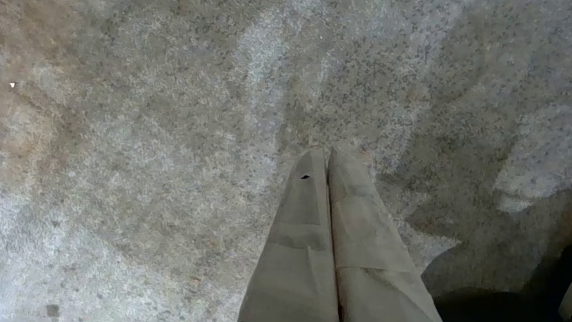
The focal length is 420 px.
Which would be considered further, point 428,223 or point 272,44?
point 428,223

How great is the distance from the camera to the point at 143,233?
486 mm

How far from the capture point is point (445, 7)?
0.39 metres

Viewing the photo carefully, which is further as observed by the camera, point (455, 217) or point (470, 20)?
point (455, 217)

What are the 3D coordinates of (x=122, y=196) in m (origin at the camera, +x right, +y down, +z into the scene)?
(-0.186, 0.040, 0.471)

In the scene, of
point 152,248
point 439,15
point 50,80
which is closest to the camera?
point 439,15

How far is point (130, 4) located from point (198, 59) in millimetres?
79

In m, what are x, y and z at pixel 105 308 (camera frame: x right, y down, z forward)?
(-0.234, 0.193, 0.532)

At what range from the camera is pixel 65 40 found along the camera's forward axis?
1.359 feet

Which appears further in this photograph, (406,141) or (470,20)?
(406,141)

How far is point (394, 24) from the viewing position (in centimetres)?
39.4

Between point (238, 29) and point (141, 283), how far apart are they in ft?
1.07

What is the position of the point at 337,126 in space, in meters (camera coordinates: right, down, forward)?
(0.053, -0.035, 0.430)

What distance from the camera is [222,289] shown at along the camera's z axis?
51.0cm

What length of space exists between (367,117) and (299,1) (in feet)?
0.42

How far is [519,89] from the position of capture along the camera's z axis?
408 mm

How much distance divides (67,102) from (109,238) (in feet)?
0.54

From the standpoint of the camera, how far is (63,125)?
445mm

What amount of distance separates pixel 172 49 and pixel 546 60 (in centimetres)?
35.7

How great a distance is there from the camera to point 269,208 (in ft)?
1.54

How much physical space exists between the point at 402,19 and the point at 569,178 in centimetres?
24.6

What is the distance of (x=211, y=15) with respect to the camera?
39.9cm

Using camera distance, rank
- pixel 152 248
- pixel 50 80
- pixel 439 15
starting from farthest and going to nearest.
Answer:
pixel 152 248
pixel 50 80
pixel 439 15
